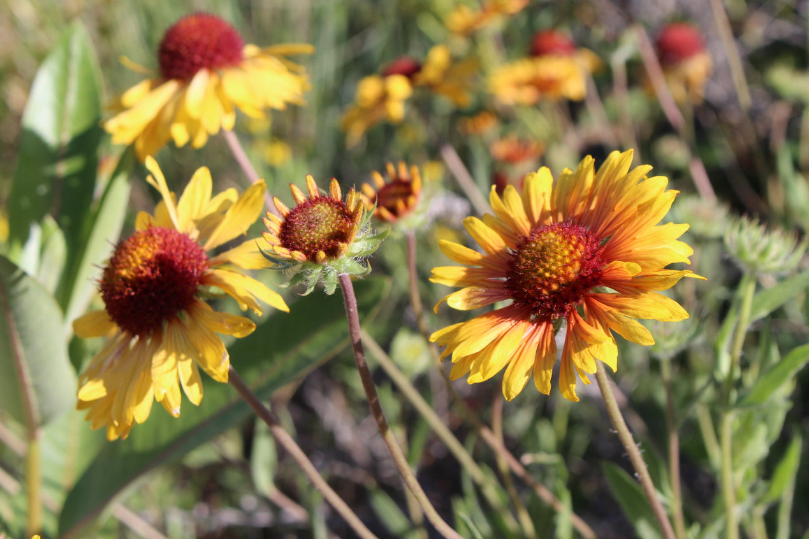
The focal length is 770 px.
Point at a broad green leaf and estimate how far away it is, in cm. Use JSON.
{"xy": [220, 401], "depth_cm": 21.4}
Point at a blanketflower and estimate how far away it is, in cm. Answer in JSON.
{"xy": [172, 303], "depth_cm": 18.4}
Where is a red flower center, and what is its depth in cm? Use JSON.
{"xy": [152, 279], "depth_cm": 17.9}
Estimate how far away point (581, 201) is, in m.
0.182
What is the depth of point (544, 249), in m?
0.172
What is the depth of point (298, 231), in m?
0.159
